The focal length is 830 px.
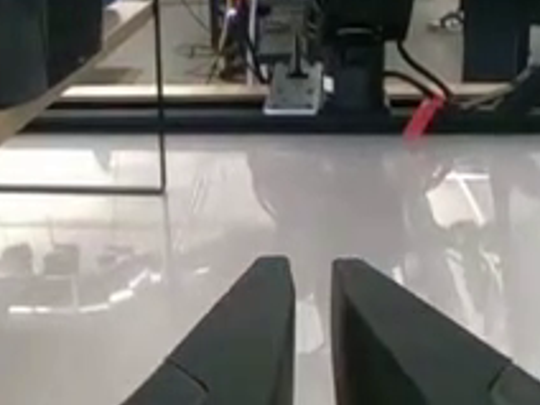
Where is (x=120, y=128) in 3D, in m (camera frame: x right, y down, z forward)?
(-0.113, -0.056, 0.618)

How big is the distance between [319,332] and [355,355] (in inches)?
11.54

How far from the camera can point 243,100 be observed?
0.659 metres

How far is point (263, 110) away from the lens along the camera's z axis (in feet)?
2.087

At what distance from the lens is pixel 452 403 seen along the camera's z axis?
0.068 meters

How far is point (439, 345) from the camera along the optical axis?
0.080 m

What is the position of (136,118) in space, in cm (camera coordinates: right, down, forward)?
(-10.3, -6.5, 62.8)

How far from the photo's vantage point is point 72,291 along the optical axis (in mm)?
411

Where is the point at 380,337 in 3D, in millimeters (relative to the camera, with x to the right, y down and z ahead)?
(11, 13, 82)

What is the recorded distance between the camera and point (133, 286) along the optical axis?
0.415m

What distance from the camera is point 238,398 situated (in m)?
0.068

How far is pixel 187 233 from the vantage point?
18.55 inches

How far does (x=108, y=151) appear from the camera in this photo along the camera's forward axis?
0.578m
